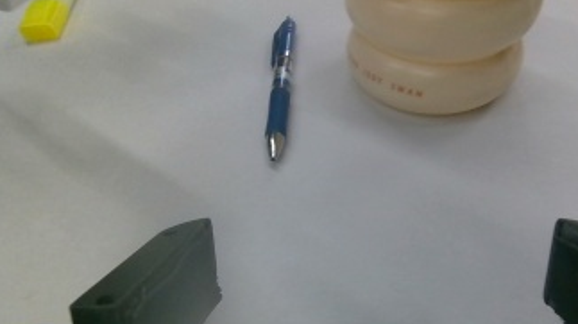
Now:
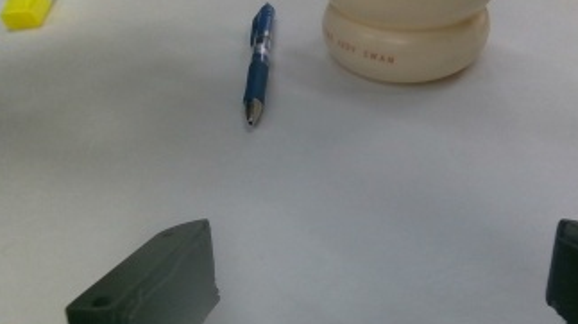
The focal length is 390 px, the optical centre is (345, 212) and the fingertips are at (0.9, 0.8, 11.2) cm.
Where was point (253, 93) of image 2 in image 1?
[275, 125]
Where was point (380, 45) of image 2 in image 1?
[407, 77]
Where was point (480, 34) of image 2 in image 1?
[512, 65]
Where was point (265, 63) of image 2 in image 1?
[286, 89]
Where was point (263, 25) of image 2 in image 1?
[284, 45]
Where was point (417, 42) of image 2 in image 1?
[447, 75]
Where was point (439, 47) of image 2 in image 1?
[468, 81]
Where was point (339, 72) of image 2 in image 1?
[363, 100]
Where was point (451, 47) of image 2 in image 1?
[481, 81]
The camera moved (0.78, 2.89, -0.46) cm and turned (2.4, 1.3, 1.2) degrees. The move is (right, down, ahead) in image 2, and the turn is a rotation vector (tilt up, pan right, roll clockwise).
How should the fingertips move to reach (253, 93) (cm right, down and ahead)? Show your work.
Same point in image 1: (275, 125)
Lens distortion: small
Without the rotation = (275, 125) rotated by (-2.4, -1.3, -1.2) degrees = (265, 143)
Parallax in y = 143 − 93 = 50 px
Pixels from centre = 143 − 212 = -69 px
Depth = (focal length × move down − pixels from centre × move ahead) ÷ parallax = (390 × 2.89 − (-69) × (-0.46)) ÷ 50 = (1127.1 − 31.74) ÷ 50 = 1095.36 ÷ 50 = 21.9 cm
Right of the camera = (x − centre x) × depth ÷ focal length = (253 − 345) × 21.9 ÷ 390 = -5.2 cm
Down from the camera = (y − centre y) × depth ÷ focal length = (93 − 212) × 21.9 ÷ 390 = -6.7 cm
From the fingertips = (right, down, depth) − fingertips = (-5.2, -6.7, 21.9) − (0.9, 0.8, 11.2) = (-6.1, -7.5, 10.7) cm
Between the fingers? no
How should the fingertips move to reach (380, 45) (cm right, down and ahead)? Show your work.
Same point in image 1: (407, 77)
Lens distortion: small
Without the rotation = (407, 77) rotated by (-2.4, -1.3, -1.2) degrees = (395, 94)
Parallax in y = 94 − 45 = 49 px
Pixels from centre = 94 − 212 = -118 px
Depth = (focal length × move down − pixels from centre × move ahead) ÷ parallax = (390 × 2.89 − (-118) × (-0.46)) ÷ 49 = (1127.1 − 54.28) ÷ 49 = 1072.82 ÷ 49 = 21.9 cm
Right of the camera = (x − centre x) × depth ÷ focal length = (380 − 345) × 21.9 ÷ 390 = 2.0 cm
Down from the camera = (y − centre y) × depth ÷ focal length = (45 − 212) × 21.9 ÷ 390 = -9.4 cm
From the fingertips = (right, down, depth) − fingertips = (2.0, -9.4, 21.9) − (0.9, 0.8, 11.2) = (1.1, -10.2, 10.7) cm
Between the fingers? no
